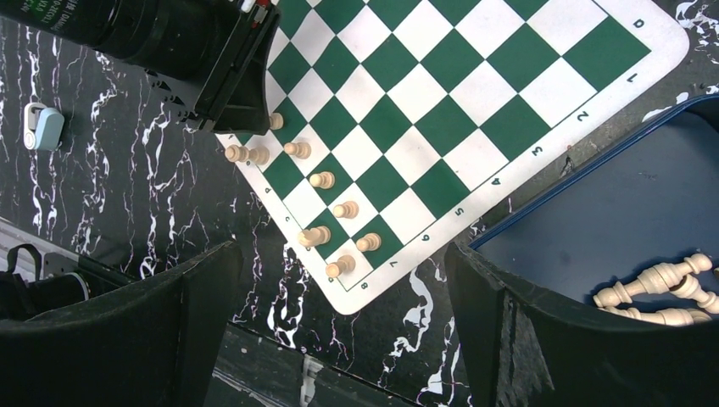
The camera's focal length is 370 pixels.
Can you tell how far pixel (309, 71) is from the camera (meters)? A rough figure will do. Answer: Estimated at 0.35 m.
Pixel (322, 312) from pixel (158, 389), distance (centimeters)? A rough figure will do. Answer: The distance is about 28 cm.
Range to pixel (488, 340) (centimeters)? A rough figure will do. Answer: Approximately 10 cm.
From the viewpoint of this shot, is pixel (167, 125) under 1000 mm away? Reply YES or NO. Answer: YES.
